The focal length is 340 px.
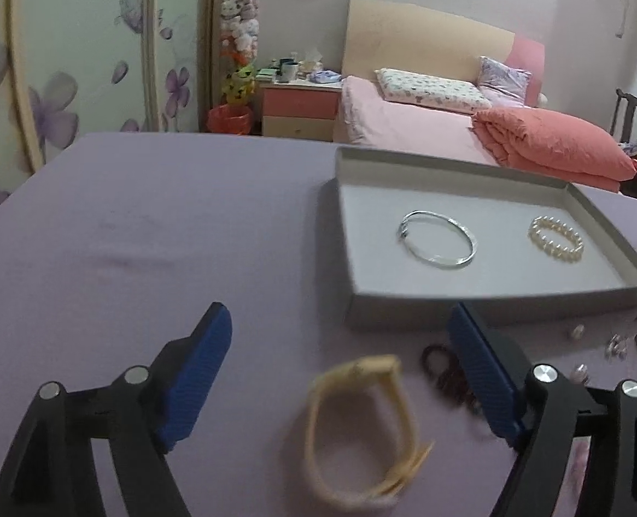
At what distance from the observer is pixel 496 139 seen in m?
1.239

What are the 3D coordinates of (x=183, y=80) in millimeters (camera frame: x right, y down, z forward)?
(-760, -950, 1549)

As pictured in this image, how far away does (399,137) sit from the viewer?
1.267m

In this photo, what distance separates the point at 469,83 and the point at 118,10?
2057 mm

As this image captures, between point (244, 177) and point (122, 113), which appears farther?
point (122, 113)

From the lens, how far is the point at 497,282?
25.2cm

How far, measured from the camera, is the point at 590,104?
6.286 ft

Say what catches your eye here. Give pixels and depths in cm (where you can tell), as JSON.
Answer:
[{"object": "cream yellow bracelet", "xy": [361, 434]}, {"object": "grey box tray", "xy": [496, 308], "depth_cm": 19.9}, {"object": "pink bed", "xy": [451, 110], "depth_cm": 163.3}, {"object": "purple-covered table", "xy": [124, 247], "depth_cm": 24.9}, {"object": "nightstand", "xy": [298, 106], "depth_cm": 179.6}, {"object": "dark bead bracelet", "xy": [438, 364]}]

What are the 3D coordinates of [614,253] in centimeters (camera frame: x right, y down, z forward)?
(33.8, 0.6, 27.4)

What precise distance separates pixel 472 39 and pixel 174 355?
94.69 inches

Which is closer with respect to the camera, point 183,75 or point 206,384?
point 206,384

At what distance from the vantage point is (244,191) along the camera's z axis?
1.064 ft

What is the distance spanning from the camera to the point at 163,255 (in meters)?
0.247

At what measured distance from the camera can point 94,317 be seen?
194mm

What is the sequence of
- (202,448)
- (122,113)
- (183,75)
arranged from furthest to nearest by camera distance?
(183,75), (122,113), (202,448)

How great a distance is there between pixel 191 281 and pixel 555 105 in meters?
2.901

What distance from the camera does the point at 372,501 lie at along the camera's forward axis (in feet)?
0.383

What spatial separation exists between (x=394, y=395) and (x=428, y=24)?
2247 millimetres
